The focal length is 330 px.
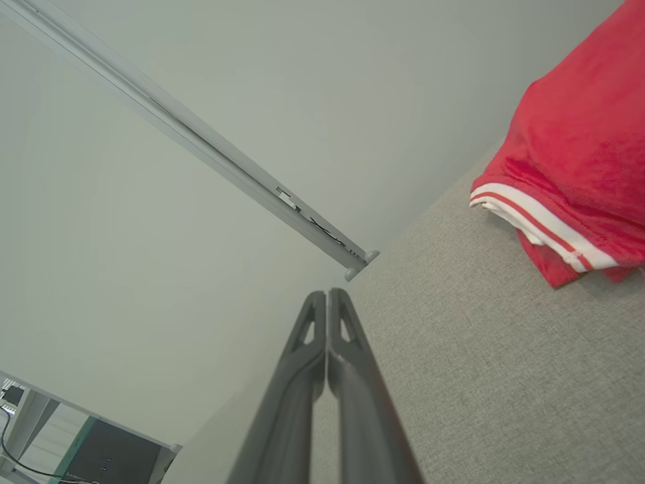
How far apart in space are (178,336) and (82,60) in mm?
686

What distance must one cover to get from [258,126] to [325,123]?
0.444 ft

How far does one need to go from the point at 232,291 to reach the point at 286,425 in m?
0.85

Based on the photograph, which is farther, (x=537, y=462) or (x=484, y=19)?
(x=484, y=19)

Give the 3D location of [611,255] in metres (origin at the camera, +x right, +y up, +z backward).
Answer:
(0.151, -0.007, -0.170)

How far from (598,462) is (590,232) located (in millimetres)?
116

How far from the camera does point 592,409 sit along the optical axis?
0.15m

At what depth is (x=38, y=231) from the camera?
0.79 metres

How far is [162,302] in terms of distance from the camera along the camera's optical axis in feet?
2.90

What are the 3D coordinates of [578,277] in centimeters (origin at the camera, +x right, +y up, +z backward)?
(16.1, -2.2, -20.4)

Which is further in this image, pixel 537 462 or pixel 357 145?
pixel 357 145

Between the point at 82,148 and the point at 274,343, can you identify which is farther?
the point at 274,343

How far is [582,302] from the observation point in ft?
0.63

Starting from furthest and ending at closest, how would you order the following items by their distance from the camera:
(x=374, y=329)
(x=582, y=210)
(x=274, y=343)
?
1. (x=274, y=343)
2. (x=374, y=329)
3. (x=582, y=210)

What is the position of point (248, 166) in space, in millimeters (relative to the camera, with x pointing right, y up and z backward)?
(-160, 162, -724)

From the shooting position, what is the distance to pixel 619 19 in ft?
0.74

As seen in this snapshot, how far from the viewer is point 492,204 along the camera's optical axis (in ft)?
0.83

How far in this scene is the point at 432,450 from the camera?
0.20 metres

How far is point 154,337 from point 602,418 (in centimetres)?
102.3

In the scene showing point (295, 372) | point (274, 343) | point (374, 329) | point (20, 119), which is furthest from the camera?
point (274, 343)

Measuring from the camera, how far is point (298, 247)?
0.82 m

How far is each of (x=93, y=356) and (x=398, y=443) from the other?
1.20 m

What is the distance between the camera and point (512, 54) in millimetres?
618
